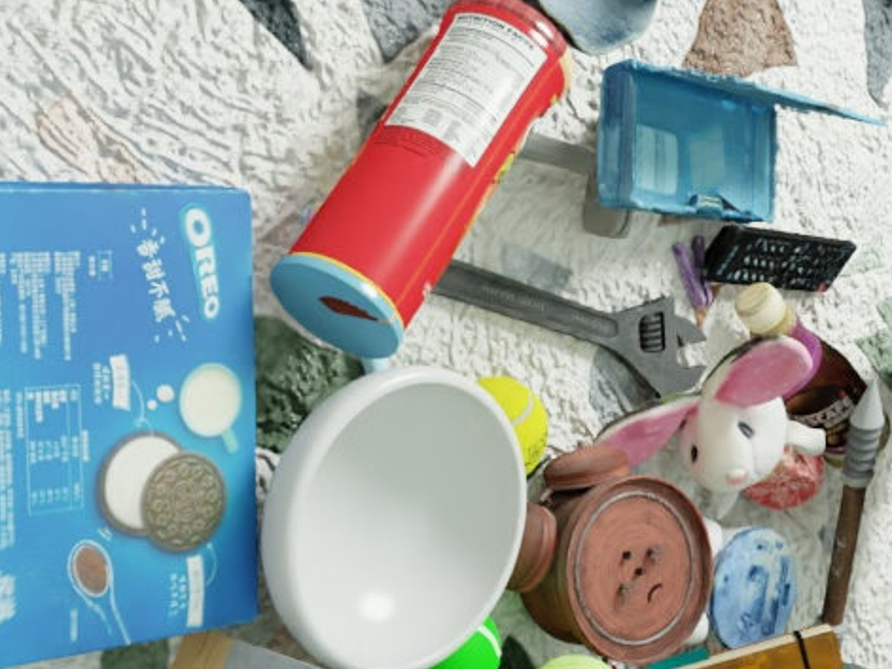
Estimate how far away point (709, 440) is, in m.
1.150
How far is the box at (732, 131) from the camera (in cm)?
112.4
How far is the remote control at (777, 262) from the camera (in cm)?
124.4
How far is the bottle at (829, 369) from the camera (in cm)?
125.8
